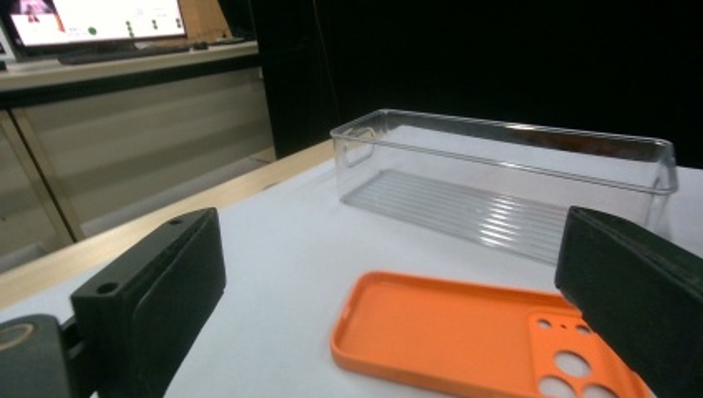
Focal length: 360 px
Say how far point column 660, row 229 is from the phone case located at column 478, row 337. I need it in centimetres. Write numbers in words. twenty centimetres
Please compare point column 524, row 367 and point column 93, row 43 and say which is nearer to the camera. point column 524, row 367
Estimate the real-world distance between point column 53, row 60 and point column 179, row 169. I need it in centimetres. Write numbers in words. fifty-six centimetres
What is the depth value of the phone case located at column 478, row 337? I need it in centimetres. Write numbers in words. twenty-one centimetres
